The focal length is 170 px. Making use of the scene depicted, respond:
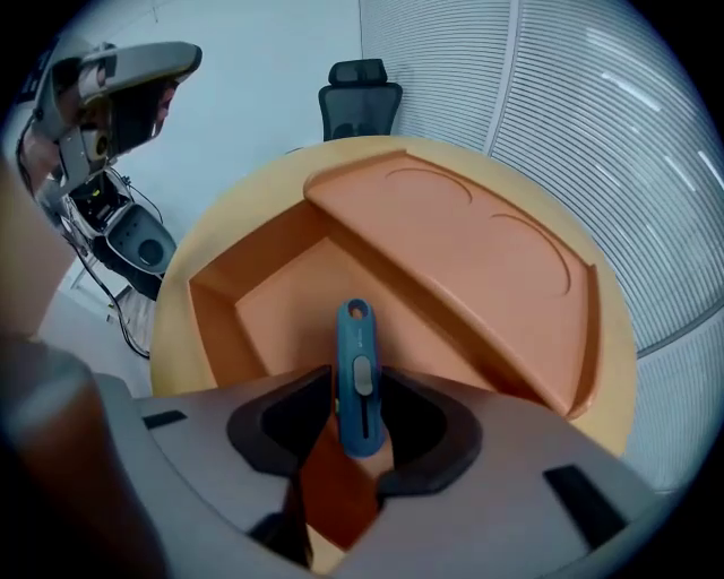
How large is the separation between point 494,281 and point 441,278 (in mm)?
33

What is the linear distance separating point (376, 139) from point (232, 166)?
1429 mm

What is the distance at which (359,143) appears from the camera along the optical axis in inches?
17.40

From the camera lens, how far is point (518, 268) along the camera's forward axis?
8.6 centimetres

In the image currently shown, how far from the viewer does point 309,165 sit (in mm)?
340

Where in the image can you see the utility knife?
[356,379]

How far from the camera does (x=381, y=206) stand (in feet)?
0.385

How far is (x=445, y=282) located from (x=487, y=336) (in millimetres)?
34

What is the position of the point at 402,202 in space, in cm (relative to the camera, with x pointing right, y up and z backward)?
(3.0, 6.3, -11.9)

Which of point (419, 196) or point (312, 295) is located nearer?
point (419, 196)

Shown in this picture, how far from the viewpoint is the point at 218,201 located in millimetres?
282

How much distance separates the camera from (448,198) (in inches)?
4.85

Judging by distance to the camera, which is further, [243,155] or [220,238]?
[243,155]

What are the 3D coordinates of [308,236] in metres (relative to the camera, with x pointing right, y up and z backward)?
(-0.055, 0.051, -0.167)

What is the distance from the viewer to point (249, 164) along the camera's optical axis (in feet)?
3.762

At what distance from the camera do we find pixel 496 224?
0.350ft

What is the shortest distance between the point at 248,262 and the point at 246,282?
0.072 feet

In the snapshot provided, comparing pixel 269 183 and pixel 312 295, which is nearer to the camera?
pixel 312 295
